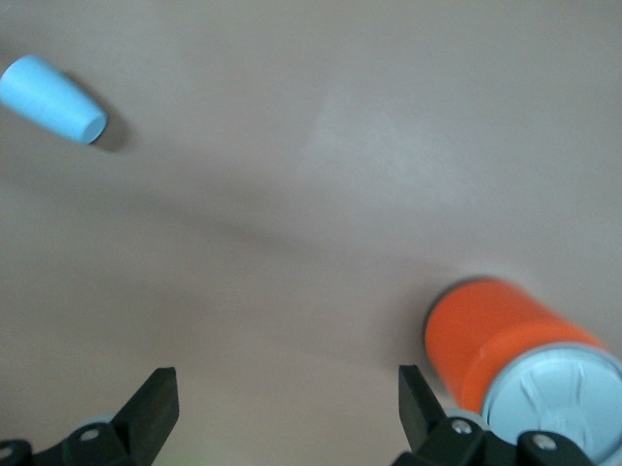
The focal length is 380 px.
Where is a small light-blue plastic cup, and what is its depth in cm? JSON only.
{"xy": [35, 89], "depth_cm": 48.7}
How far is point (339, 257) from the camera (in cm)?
57.4
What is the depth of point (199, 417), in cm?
63.3
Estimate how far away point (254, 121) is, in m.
0.54
